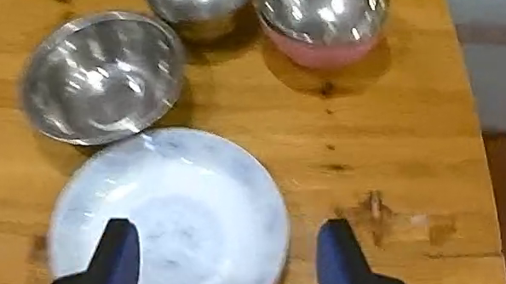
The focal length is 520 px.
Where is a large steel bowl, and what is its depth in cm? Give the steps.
Location: (321, 4)
Edge pixels: (257, 9), (388, 9)
Size in pixels = 388 - 257 = 131 px
True size ~ 11.8 cm
Distance from the camera = focal length * true size / size in pixels = 520 * 11.8 / 131 = 46.8 cm
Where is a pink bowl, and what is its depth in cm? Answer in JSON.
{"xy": [321, 58], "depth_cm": 44.8}
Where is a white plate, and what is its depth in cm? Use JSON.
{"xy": [208, 211], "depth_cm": 40.4}
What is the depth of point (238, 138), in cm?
45.4
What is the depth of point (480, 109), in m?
1.127
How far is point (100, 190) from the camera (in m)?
0.412
